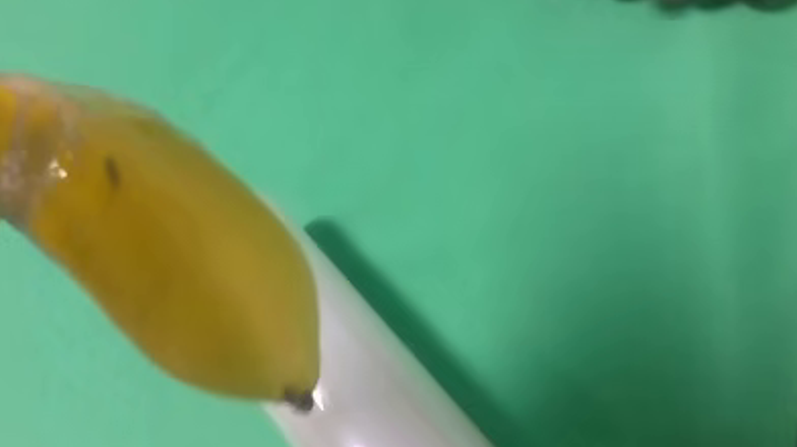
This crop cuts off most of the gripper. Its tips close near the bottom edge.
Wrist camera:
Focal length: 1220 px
* **fingers to the banana at 143,240 forward along the gripper's pointing direction:** 3.5 inches
* **sideways offset of the banana at 143,240 from fingertips:** left: 1.1 inches
